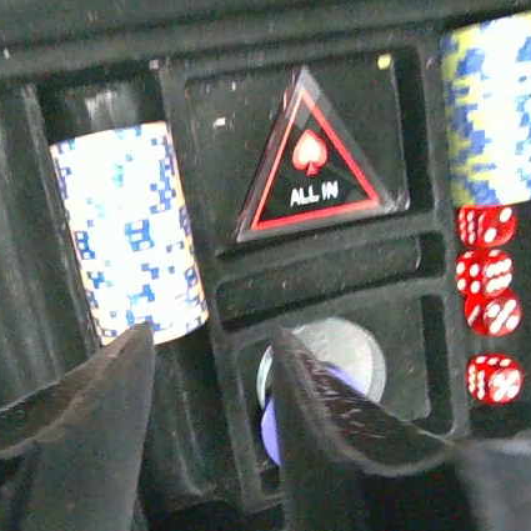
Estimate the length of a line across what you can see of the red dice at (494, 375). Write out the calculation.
True size ≈ 2.3 cm
Opposite edges: (494, 354), (494, 404)
Size in the image = 404 - 354 = 50 px
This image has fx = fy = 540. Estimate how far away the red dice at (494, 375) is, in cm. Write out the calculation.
Distance from the camera = focal length * true size / size in the image = 540 * 2.3 / 50 = 24.8 cm
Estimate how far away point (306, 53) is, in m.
0.194
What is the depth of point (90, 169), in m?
0.164
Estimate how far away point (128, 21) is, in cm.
15.4
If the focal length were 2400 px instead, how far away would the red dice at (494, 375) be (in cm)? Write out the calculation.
Distance from the camera = focal length * true size / size in the image = 2400 * 2.3 / 50 = 110.4 cm
